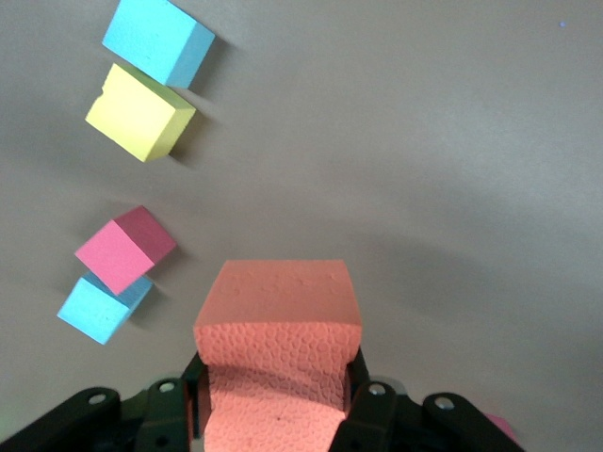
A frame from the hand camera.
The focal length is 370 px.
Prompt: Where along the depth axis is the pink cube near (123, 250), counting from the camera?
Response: 36.5 centimetres.

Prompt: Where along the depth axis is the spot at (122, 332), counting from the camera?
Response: 46.9 centimetres.

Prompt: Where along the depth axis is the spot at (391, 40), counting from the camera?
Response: 35.0 centimetres.

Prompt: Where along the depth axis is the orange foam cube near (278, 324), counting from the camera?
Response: 12.7 centimetres.

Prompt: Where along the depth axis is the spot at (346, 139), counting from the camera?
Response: 38.1 centimetres.

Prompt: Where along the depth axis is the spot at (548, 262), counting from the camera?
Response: 42.2 centimetres.

